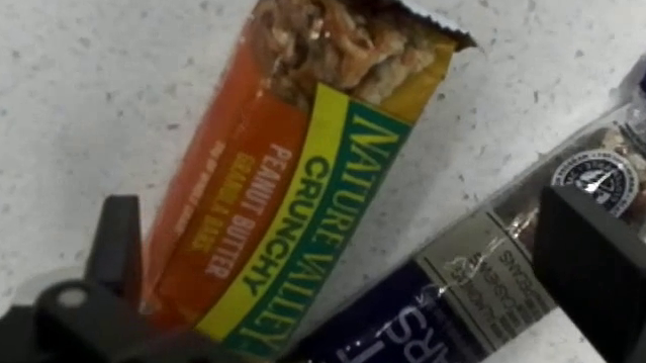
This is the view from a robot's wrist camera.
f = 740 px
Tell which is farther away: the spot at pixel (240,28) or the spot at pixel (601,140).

the spot at pixel (601,140)

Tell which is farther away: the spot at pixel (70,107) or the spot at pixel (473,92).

the spot at pixel (473,92)

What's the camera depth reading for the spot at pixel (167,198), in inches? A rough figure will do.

7 in

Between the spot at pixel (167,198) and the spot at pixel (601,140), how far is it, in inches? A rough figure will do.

5 in

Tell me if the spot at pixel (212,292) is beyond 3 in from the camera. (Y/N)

Y

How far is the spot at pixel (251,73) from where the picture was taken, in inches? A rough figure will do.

6 in

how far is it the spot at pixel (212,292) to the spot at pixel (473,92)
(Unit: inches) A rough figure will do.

3 in

